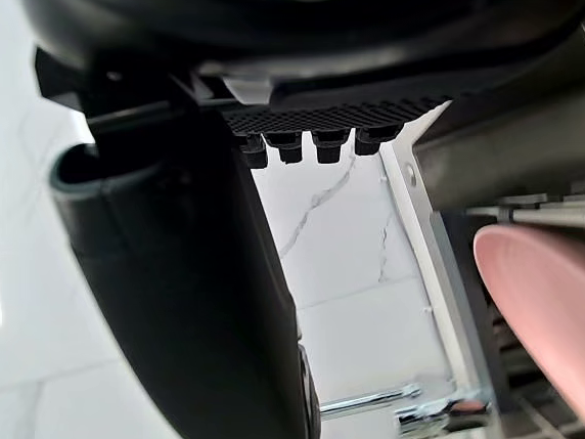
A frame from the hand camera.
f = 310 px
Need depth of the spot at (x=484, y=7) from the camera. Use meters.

0.044 m

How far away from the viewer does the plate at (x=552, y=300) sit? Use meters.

0.232 m

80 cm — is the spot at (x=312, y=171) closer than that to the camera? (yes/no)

yes

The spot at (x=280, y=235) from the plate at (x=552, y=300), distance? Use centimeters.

33.9 cm

